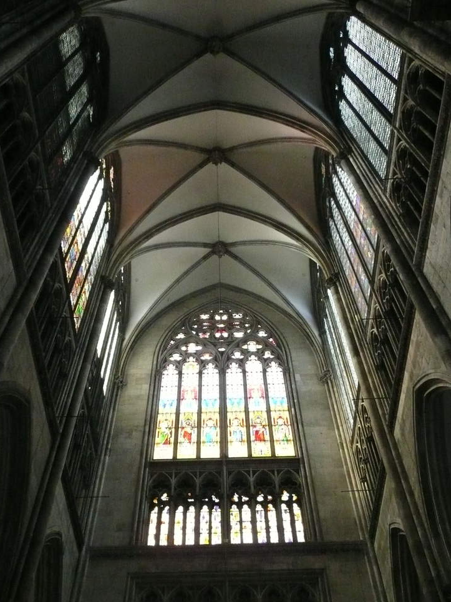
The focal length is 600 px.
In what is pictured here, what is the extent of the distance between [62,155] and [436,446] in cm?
876

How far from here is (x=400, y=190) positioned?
34.2 feet

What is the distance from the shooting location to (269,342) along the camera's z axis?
1975cm

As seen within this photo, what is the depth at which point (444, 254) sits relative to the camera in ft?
27.7

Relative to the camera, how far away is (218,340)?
19.9m

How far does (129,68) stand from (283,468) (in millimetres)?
10485

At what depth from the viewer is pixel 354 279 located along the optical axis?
1422 cm

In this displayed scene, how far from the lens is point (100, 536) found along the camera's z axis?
13.6 m

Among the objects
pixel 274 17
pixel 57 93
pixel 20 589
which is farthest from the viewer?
pixel 274 17

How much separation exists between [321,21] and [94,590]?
1350 centimetres

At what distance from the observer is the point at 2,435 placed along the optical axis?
9.43 meters

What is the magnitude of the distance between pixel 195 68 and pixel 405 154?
22.7 ft

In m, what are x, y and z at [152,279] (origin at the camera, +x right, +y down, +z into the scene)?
(-2.49, -0.72, 20.48)

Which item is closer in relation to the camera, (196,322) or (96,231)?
(96,231)

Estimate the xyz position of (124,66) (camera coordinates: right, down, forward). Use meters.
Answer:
(-2.41, -5.58, 14.46)

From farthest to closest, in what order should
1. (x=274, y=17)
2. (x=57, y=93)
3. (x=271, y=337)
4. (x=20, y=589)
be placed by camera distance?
1. (x=271, y=337)
2. (x=274, y=17)
3. (x=57, y=93)
4. (x=20, y=589)

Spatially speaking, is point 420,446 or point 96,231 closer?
point 420,446

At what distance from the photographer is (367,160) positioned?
1243 centimetres

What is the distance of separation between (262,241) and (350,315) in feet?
20.8

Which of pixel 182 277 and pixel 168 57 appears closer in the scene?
pixel 168 57

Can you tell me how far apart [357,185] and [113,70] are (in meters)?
6.67

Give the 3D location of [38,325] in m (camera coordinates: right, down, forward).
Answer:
(-3.11, 0.42, 9.95)

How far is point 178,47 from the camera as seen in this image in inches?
572
